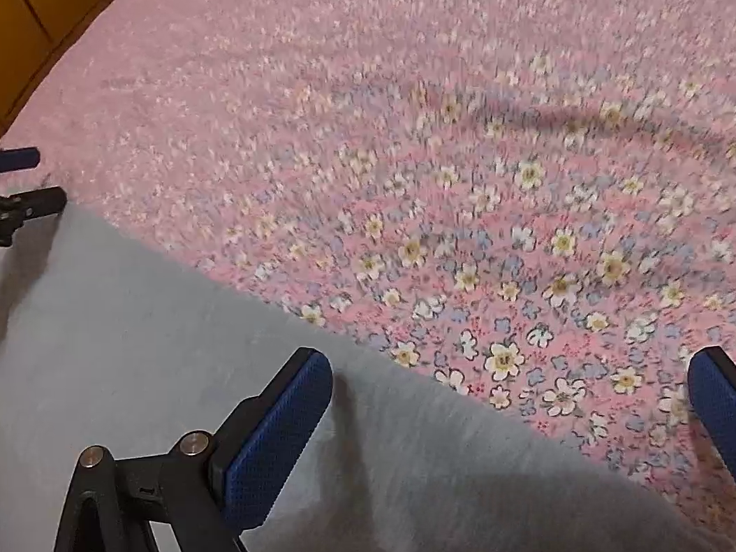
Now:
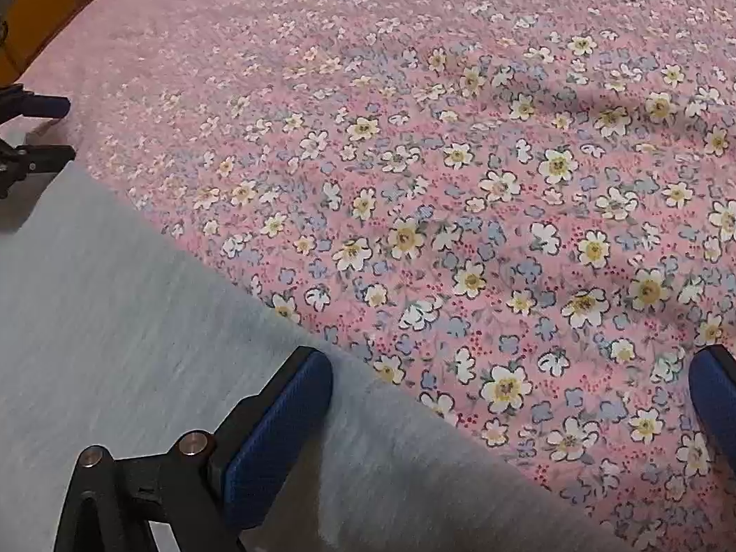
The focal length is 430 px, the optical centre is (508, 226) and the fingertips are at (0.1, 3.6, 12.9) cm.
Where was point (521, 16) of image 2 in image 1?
[487, 41]
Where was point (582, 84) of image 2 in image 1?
[544, 103]
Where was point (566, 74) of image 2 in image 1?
[530, 95]
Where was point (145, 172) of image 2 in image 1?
[168, 216]
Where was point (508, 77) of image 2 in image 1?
[481, 102]
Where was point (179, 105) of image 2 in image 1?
[188, 151]
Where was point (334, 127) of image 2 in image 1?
[338, 162]
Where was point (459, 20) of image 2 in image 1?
[432, 52]
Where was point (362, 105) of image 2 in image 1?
[359, 140]
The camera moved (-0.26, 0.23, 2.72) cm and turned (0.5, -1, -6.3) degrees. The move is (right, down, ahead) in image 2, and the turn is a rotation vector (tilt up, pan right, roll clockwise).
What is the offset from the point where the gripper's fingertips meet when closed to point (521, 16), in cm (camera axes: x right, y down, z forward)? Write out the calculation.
Match in image 1: (487, 41)
Lens distortion: too large to triangulate
Depth ~ 17.5 cm
Right of the camera ~ 0.6 cm
Down from the camera ~ -9.3 cm
Offset = (right, down, depth) - fingertips = (0.6, -9.3, 17.5) - (0.1, 3.6, 12.9) = (0.5, -12.9, 4.6) cm
If I closed now, would that point be between the fingertips? no
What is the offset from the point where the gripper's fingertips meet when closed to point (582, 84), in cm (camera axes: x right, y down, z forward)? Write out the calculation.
Match in image 1: (544, 103)
Lens distortion: too large to triangulate
Depth ~ 14.5 cm
Right of the camera ~ 2.6 cm
Down from the camera ~ -5.0 cm
Offset = (right, down, depth) - fingertips = (2.6, -5.0, 14.5) - (0.1, 3.6, 12.9) = (2.5, -8.6, 1.6) cm
If I closed now, would that point be between the fingertips? no
